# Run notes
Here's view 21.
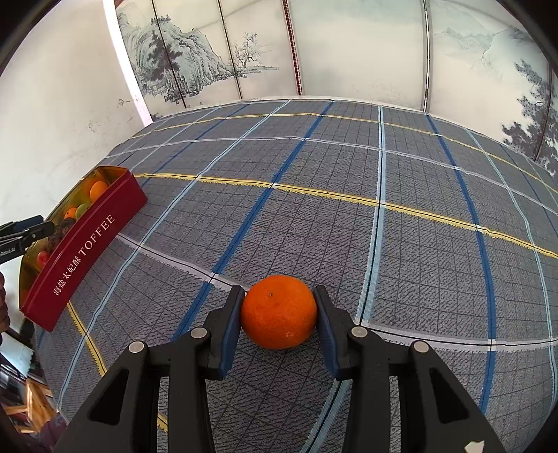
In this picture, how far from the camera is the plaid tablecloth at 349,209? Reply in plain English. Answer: The camera sees the plaid tablecloth at 349,209 at a depth of 17.2 centimetres.
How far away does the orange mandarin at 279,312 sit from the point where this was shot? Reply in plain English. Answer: In this image, the depth of the orange mandarin at 279,312 is roughly 9.1 centimetres.
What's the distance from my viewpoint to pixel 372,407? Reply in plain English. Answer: From the look of it, pixel 372,407 is 4.0 centimetres from the camera.
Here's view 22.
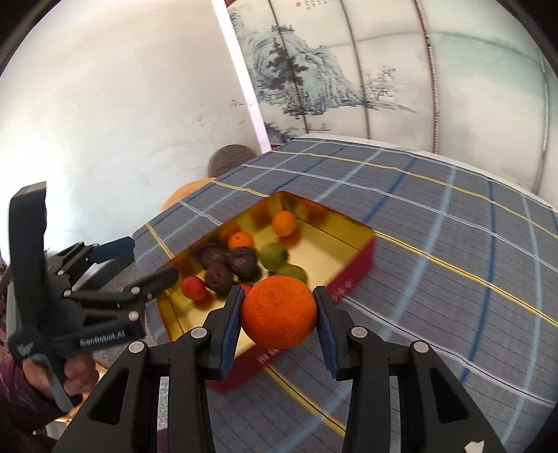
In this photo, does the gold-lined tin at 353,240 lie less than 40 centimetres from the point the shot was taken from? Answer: Yes
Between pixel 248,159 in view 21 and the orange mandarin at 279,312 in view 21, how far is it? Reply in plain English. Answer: Measured point to point, the orange mandarin at 279,312 in view 21 and pixel 248,159 in view 21 are 20.8 centimetres apart.
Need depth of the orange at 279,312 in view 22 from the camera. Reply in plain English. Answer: The depth of the orange at 279,312 in view 22 is 9.0 centimetres.
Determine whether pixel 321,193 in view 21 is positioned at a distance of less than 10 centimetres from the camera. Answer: No
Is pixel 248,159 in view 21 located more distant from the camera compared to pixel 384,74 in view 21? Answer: No
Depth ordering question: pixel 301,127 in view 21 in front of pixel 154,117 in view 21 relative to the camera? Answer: Yes
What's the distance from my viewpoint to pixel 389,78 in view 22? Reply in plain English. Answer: From the lens, pixel 389,78 in view 22 is about 68.2 centimetres away.
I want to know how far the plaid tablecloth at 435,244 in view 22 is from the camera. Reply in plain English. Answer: The plaid tablecloth at 435,244 in view 22 sits 23.4 centimetres from the camera.
